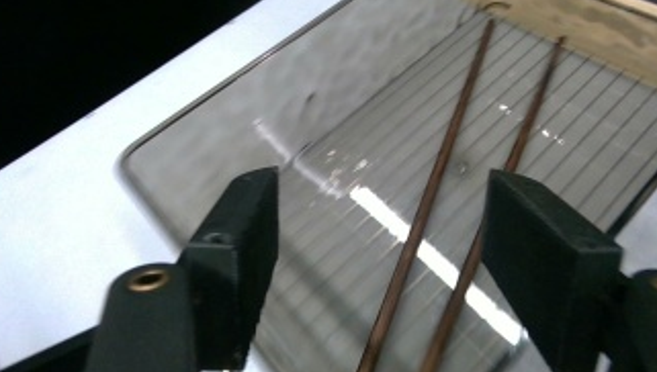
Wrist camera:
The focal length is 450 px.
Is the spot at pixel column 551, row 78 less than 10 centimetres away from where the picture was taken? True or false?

false

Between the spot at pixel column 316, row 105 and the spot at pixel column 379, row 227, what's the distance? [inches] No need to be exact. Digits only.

3

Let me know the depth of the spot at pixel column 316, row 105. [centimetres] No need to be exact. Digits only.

25

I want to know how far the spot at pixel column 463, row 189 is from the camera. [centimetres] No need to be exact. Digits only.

23

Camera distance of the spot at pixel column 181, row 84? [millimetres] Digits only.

315

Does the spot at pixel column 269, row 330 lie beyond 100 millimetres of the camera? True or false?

true

